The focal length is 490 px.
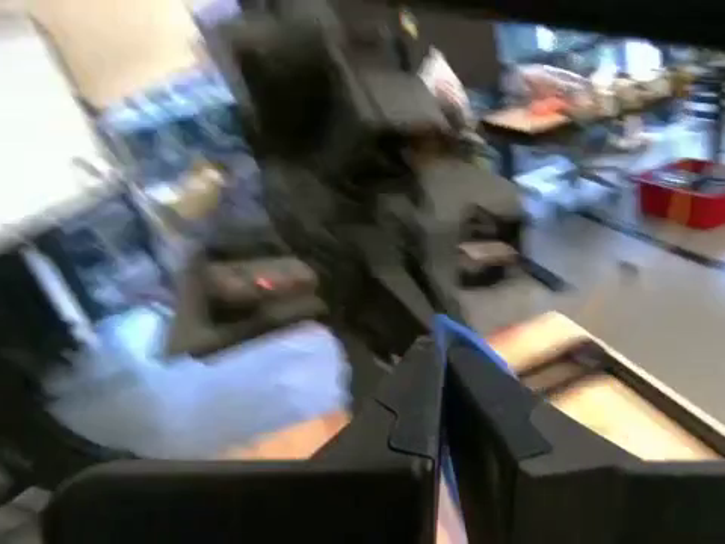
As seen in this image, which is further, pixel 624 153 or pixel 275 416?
pixel 624 153

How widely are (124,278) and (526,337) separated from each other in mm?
3012

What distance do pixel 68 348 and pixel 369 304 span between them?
3295 mm

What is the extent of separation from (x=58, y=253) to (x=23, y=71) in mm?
1045

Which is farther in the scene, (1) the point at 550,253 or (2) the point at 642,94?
(1) the point at 550,253

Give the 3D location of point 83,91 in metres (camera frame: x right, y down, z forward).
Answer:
(-1.535, -0.999, 2.792)

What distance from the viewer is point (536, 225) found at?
10.093 feet

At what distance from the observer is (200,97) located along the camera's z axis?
118.11 inches

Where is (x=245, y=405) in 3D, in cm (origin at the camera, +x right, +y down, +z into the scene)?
(-52.2, 60.2, 223.4)

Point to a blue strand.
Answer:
(447,327)

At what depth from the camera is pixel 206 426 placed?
2179 mm

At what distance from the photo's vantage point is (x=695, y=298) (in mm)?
2033

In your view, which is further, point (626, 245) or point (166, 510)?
point (626, 245)

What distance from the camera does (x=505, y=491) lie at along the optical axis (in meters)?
0.061

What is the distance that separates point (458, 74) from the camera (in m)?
3.227

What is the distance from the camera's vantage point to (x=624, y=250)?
2.526 m

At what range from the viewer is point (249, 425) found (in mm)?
2110

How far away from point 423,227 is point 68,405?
292.4 cm
